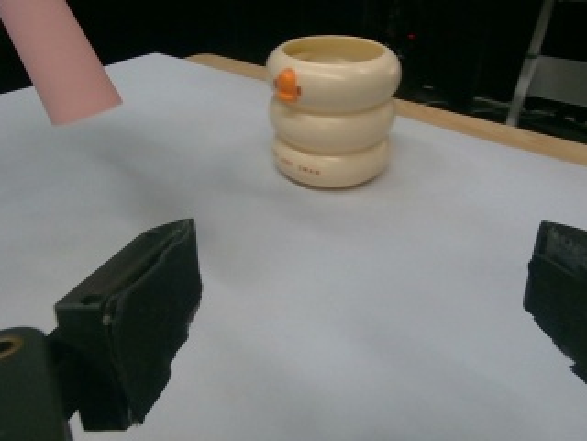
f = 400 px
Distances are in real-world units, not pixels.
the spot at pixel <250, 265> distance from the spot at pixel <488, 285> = 15.0cm.
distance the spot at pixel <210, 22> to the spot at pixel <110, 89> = 109.8cm.
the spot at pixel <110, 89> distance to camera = 18.4cm.
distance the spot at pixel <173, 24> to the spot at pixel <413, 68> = 129.9cm.
